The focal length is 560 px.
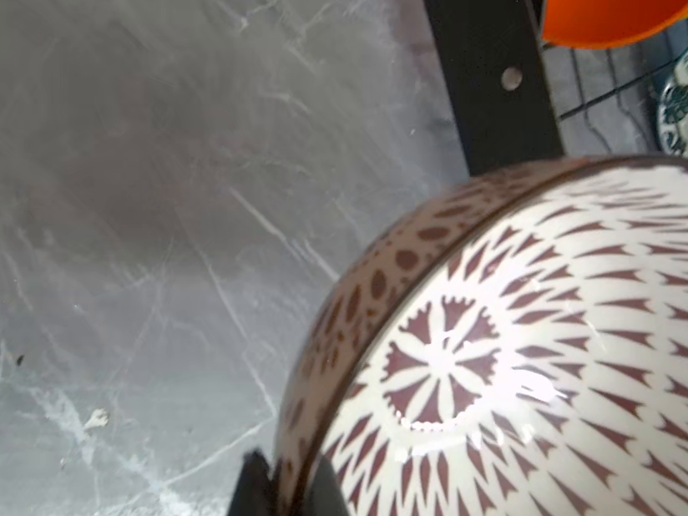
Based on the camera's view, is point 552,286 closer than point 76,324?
Yes

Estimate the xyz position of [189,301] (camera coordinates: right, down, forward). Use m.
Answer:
(-0.060, 0.015, 0.214)

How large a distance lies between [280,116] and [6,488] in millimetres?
158

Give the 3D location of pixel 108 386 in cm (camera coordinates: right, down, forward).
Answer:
(-8.3, 4.1, 19.8)

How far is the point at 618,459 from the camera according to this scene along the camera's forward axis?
14.8 cm

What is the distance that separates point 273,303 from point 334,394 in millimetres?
158

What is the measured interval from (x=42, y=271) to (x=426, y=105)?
0.191m

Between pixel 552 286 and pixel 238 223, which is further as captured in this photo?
pixel 238 223

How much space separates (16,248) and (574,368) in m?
0.168

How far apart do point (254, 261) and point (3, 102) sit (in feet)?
0.351

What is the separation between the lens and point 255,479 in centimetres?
8.6

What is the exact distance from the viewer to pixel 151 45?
200 millimetres

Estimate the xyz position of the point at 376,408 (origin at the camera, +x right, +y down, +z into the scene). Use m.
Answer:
(0.007, 0.031, 0.136)

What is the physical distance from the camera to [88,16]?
0.186 metres

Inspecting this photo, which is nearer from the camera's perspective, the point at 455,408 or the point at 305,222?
the point at 455,408

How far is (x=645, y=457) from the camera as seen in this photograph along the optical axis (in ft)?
0.482

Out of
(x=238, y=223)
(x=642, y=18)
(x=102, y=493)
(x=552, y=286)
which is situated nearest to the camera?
(x=552, y=286)

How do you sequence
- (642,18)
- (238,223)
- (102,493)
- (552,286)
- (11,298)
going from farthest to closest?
(642,18)
(238,223)
(102,493)
(11,298)
(552,286)

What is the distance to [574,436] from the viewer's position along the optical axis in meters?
0.150

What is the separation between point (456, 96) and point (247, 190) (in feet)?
0.342

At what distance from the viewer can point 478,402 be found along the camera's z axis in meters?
0.148

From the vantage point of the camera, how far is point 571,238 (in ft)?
0.418

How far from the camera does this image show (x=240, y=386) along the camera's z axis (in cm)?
22.9
